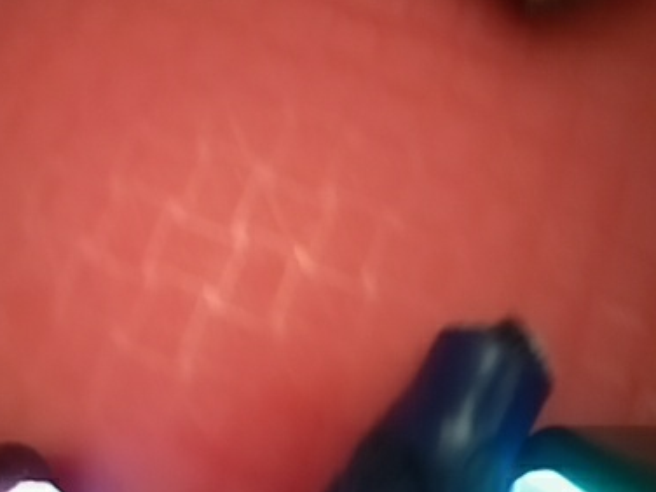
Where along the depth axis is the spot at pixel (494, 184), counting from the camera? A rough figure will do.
Approximately 3in.
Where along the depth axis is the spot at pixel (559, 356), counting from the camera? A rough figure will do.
Approximately 3in.
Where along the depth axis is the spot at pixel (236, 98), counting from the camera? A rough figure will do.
Approximately 3in.
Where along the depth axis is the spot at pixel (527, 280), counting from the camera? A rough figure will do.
Approximately 3in.
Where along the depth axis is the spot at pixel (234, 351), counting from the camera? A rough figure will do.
Approximately 3in.
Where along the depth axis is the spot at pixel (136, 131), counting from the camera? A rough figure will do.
Approximately 3in.
